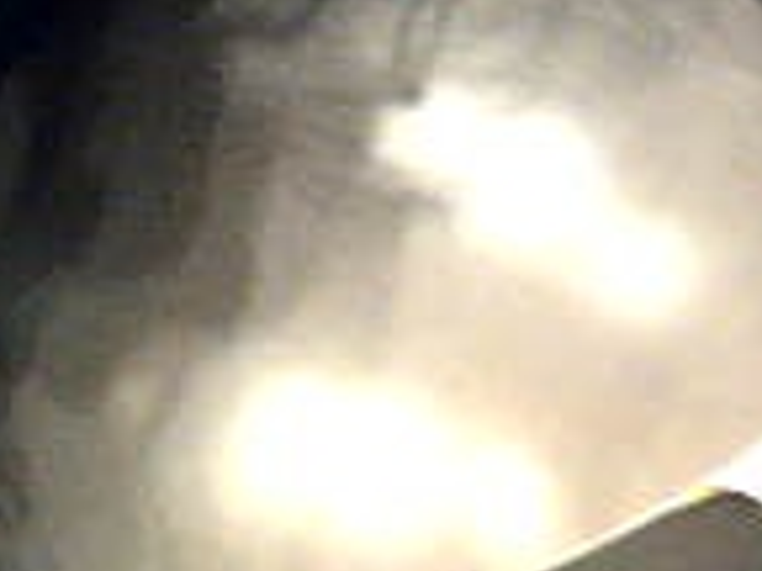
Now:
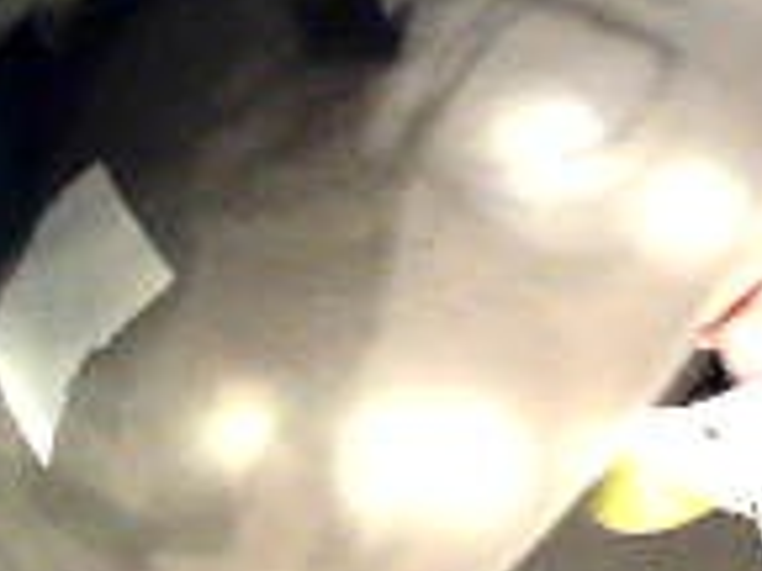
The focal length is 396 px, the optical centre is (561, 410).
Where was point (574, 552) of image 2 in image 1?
hidden
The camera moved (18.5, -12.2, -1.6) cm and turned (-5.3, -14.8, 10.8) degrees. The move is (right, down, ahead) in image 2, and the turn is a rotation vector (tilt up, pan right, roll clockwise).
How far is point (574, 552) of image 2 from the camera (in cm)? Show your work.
Same point in image 1: hidden, so can't triangulate
Depth by eye ≈ 123.5 cm
